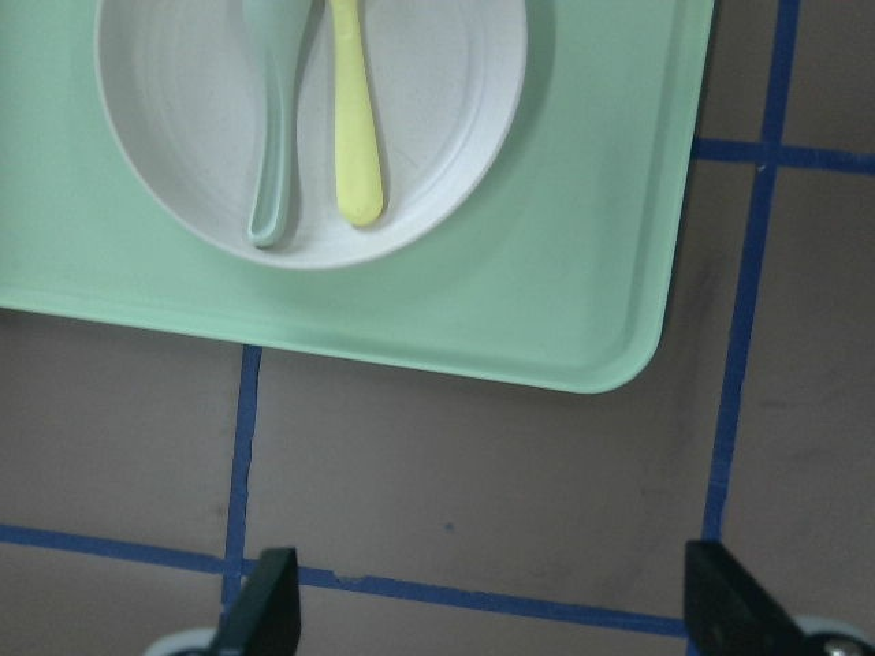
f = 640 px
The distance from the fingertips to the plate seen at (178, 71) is 275 mm.
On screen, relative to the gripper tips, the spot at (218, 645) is lower.
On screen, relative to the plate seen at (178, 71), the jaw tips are lower.
